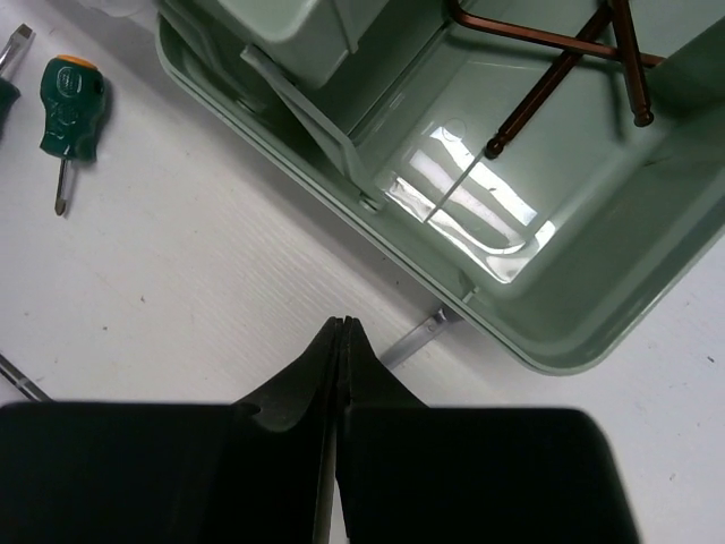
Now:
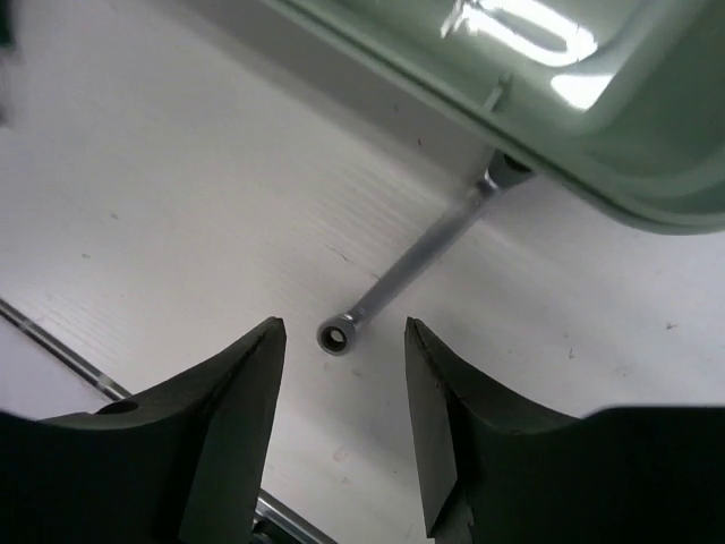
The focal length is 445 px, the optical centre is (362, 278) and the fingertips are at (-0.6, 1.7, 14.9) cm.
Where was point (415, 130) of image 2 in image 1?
[395, 275]
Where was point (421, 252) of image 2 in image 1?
[389, 357]
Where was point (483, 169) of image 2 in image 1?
[438, 306]
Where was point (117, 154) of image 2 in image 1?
[159, 253]
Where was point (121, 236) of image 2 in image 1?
[145, 316]
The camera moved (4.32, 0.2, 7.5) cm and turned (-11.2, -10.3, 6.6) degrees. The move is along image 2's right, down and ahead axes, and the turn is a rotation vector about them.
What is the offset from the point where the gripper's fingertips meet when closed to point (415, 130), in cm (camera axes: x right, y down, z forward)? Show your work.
In image 1: (395, 275)
Lens distortion: small
Corrected for the turn = (395, 275) rotated by (11.2, 10.3, -6.6) degrees = (473, 176)
Disparity in x = 473 - 415 = 58 px
Pixels from centre = 473 - 362 = 111 px
Depth = (focal length · move right - pixels from centre · move ahead) / disparity = (445 · 4.32 - 111 · 7.5) / 58 = (1922.4 - 832.5) / 58 = 1089.9 / 58 = 18.8 cm
Right of the camera = (x - centre x) · depth / focal length = (415 - 362) · 18.8 / 445 = 2.2 cm
Down from the camera = (y - centre y) · depth / focal length = (130 - 278) · 18.8 / 445 = -6.3 cm
Offset = (right, down, depth) - fingertips = (2.2, -6.3, 18.8) - (-0.6, 1.7, 14.9) = (2.8, -8.0, 3.9) cm
Between the fingers? no
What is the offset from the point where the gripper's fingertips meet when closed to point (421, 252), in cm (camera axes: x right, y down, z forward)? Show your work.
In image 1: (389, 357)
Lens distortion: small
Corrected for the turn = (389, 357) rotated by (11.2, 10.3, -6.6) degrees = (474, 262)
Disparity in x = 474 - 421 = 53 px
Pixels from centre = 474 - 362 = 112 px
Depth = (focal length · move right - pixels from centre · move ahead) / disparity = (445 · 4.32 - 112 · 7.5) / 53 = (1922.4 - 840) / 53 = 1082.4 / 53 = 20.4 cm
Right of the camera = (x - centre x) · depth / focal length = (421 - 362) · 20.4 / 445 = 2.7 cm
Down from the camera = (y - centre y) · depth / focal length = (252 - 278) · 20.4 / 445 = -1.2 cm
Offset = (right, down, depth) - fingertips = (2.7, -1.2, 20.4) - (-0.6, 1.7, 14.9) = (3.3, -2.9, 5.5) cm
Between the fingers? no
